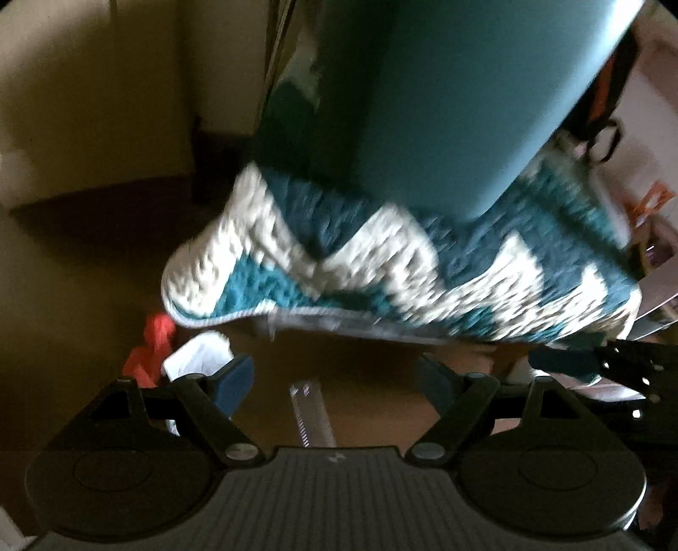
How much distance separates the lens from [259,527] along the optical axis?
39 millimetres

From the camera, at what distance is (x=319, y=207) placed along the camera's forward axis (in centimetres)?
28.3

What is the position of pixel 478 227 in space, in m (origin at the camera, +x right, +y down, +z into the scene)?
(0.150, -0.056, 0.308)

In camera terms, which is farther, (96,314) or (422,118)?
(96,314)

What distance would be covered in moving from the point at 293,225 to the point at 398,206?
0.101 meters

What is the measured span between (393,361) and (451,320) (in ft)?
0.855

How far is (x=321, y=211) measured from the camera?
283mm

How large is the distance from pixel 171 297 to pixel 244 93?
1.887ft

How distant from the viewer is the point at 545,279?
12.36 inches

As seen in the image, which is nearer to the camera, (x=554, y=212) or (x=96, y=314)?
(x=554, y=212)

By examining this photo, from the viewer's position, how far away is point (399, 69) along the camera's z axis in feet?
0.559

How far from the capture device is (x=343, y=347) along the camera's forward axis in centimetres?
61.8

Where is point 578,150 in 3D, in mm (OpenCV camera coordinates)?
(535, -287, 501)

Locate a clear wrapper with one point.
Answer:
(314, 418)

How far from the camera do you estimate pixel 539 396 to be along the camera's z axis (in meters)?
0.073

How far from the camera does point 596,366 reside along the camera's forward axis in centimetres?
15.1

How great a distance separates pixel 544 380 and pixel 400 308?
0.281 m

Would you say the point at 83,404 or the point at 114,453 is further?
the point at 83,404
